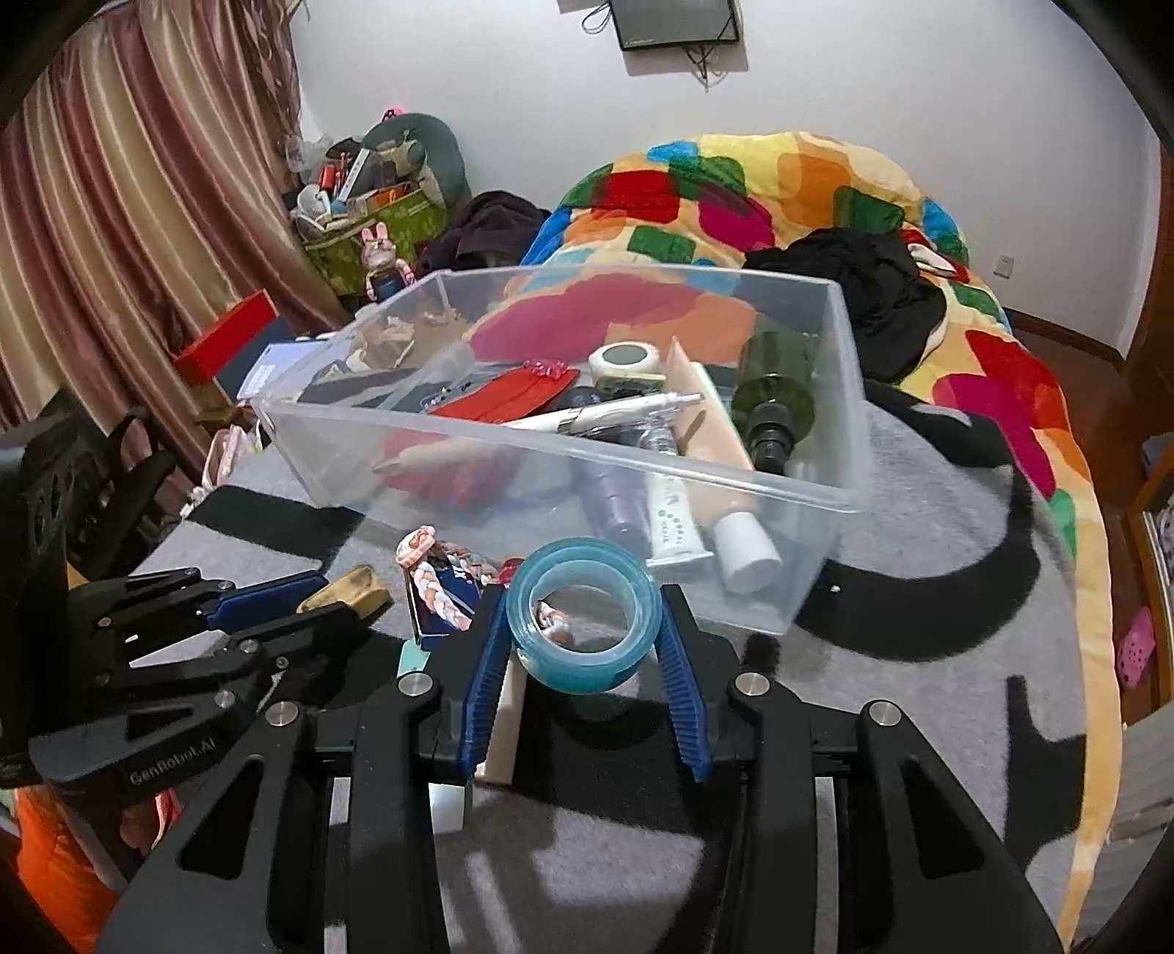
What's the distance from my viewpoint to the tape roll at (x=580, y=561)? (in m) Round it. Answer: 0.11 m
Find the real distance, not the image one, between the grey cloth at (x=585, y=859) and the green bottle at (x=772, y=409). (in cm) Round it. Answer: 18 cm
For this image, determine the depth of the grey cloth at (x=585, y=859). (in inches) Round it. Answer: 4 in
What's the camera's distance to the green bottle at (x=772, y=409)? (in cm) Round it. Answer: 18 cm
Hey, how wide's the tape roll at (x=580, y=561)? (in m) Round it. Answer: 0.04 m
